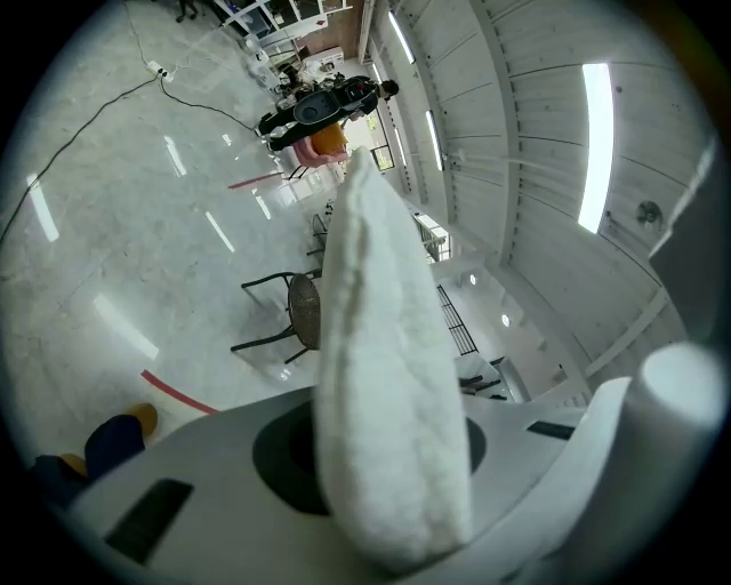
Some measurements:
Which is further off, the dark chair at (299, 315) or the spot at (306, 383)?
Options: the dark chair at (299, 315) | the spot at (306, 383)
the spot at (306, 383)
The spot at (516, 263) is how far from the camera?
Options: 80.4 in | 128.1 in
80.4 in
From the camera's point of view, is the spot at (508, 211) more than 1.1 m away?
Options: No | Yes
Yes
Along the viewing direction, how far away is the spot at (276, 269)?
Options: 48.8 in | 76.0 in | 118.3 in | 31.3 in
48.8 in
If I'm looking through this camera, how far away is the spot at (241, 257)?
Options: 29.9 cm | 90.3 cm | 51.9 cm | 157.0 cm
90.3 cm
